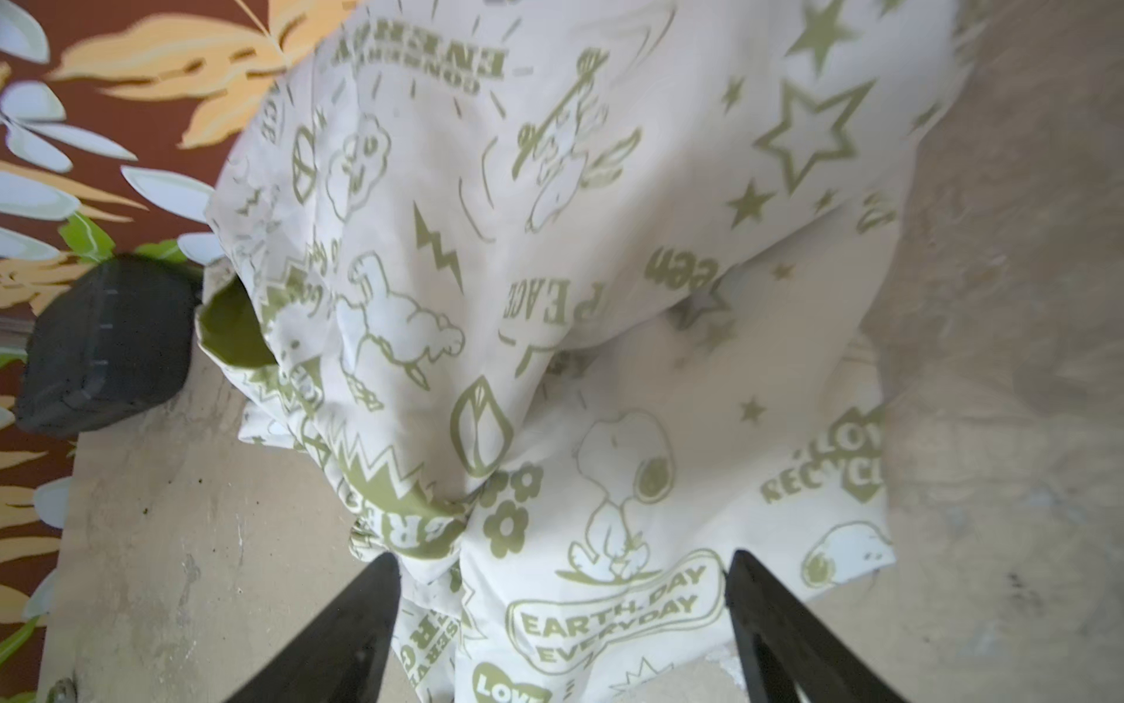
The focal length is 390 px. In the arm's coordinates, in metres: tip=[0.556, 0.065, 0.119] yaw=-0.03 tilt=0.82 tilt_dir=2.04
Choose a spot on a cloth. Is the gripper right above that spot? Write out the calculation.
Cloth: pixel (556, 221)
Where the gripper would land: (603, 551)
Offset right in the image ≈ -0.002 m
Offset up in the image ≈ 0.087 m
Image right, in the arm's axes = (cos(yaw), sin(yaw)) = (cos(-0.03), sin(-0.03)) = (1.000, -0.030)
Image up, in the arm's axes = (-sin(yaw), cos(yaw)) = (0.030, 1.000)
Move = offset right × image right + offset up × image up = -0.002 × (1.000, -0.030) + 0.087 × (0.030, 1.000) = (0.001, 0.087) m
New position = tip + move = (0.556, 0.065) + (0.001, 0.087) = (0.557, 0.152) m
Length of the move = √(0.001² + 0.087²) = 0.087 m
Lined up (within 0.02 m)? 0.087 ≥ 0.02, so no
